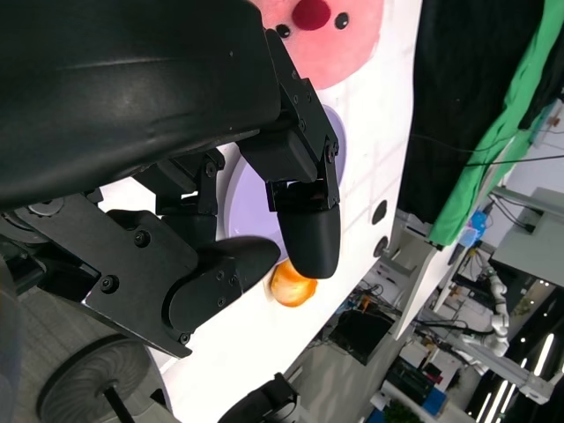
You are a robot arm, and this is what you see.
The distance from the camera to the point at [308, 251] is 148 mm.
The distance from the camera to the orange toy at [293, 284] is 487 mm.
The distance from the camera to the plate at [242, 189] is 356 mm.
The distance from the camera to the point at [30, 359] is 1061 mm.
